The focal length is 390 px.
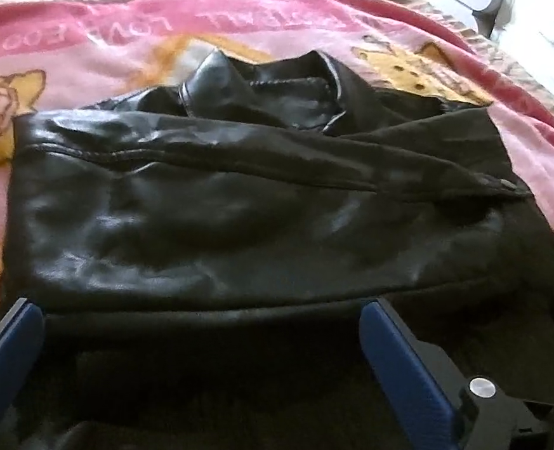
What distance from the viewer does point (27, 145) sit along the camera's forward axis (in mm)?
220

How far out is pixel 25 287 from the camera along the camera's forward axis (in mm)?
160

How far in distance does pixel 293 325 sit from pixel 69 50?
404mm

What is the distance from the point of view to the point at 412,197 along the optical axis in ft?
0.939

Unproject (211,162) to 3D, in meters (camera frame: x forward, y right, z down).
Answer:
(0.241, -0.041, -0.039)

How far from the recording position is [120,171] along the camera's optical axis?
0.218 metres

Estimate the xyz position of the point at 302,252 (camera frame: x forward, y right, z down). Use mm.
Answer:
(224, 15, 16)

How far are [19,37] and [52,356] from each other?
1.449 feet

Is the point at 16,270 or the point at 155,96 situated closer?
the point at 16,270

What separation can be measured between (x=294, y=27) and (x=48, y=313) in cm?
49.9

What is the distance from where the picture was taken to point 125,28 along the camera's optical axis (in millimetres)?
437

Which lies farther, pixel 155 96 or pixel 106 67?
pixel 106 67

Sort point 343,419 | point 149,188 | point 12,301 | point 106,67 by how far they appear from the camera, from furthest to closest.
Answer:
point 106,67 → point 149,188 → point 343,419 → point 12,301

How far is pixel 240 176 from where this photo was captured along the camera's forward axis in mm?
243

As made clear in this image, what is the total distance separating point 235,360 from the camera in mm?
185

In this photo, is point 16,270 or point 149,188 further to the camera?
point 149,188

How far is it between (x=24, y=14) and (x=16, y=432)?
549mm

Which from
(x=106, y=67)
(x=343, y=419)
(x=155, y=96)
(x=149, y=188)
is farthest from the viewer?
(x=106, y=67)

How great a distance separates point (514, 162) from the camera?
40.2 centimetres

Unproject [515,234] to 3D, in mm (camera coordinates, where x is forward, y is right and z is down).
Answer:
(261, 186, 11)

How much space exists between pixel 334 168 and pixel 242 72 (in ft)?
0.574

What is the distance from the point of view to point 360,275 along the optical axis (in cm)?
21.8

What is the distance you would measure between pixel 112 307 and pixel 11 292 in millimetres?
56
